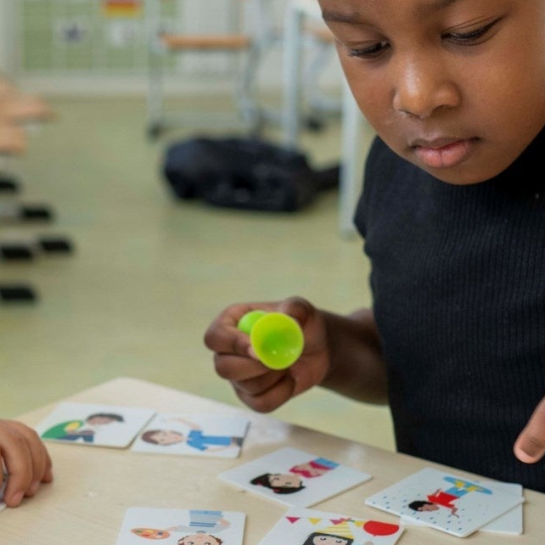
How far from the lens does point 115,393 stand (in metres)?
1.01

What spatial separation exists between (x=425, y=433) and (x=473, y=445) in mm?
54

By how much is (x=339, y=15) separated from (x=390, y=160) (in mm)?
270

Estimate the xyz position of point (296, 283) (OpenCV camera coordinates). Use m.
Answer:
(0.06, 0.03, 3.46)

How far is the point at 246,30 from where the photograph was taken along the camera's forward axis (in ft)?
21.5

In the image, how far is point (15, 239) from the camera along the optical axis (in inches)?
144

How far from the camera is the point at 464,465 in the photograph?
1041 mm

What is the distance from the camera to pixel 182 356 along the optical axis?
2907mm

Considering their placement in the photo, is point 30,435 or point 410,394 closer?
point 30,435

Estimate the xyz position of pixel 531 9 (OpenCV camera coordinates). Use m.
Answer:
(0.17, -0.18, 0.86)

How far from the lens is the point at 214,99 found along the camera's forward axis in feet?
21.2

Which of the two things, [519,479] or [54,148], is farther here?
[54,148]

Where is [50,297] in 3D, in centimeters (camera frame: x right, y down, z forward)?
(-57, 7, 330)

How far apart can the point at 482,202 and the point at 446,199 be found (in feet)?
0.12

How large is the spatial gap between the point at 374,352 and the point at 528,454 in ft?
1.41

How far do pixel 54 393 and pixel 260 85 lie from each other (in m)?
4.24

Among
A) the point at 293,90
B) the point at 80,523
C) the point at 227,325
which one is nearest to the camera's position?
the point at 80,523

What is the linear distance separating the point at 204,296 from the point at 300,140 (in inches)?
87.8

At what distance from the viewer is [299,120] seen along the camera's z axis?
5.40m

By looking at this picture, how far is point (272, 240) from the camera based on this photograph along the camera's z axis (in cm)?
391

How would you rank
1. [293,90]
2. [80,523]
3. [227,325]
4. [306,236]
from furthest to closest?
1. [293,90]
2. [306,236]
3. [227,325]
4. [80,523]

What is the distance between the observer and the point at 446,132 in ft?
2.89

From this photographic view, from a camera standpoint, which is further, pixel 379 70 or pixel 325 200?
pixel 325 200
